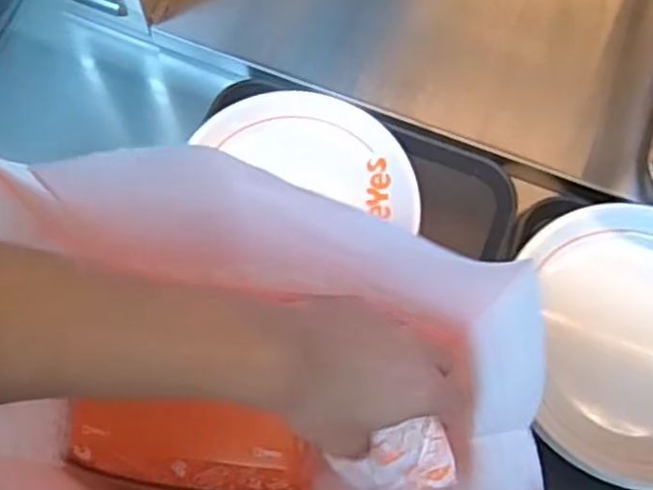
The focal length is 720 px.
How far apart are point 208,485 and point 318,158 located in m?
0.317

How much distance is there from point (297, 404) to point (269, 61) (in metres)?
0.426

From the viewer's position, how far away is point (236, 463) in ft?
1.575

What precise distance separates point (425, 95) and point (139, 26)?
285 mm

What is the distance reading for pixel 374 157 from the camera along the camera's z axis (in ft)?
2.193

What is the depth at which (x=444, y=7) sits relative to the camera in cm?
69.2

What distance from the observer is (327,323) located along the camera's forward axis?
36.6cm

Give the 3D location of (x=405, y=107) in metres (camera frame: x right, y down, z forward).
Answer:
(0.070, -0.130, 0.664)

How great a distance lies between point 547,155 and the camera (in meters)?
0.682

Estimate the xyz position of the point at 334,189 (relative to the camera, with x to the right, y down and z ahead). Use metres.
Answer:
(0.004, -0.054, 0.676)

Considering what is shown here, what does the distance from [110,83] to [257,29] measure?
0.218m

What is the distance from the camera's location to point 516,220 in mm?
659

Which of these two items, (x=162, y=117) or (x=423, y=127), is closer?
(x=423, y=127)

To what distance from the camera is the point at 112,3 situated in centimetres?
66.1

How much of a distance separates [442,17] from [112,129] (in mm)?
410

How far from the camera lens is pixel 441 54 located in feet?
2.223

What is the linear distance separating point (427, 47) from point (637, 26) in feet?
0.886

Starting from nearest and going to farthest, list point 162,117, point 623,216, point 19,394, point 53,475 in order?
point 19,394
point 53,475
point 623,216
point 162,117

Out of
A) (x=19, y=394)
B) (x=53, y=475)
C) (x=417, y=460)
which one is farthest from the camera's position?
(x=53, y=475)

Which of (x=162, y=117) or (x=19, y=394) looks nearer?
(x=19, y=394)

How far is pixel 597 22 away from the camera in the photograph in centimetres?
70.3

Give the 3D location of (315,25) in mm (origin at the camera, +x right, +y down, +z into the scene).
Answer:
(-14, -220, 700)

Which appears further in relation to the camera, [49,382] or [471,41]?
[471,41]
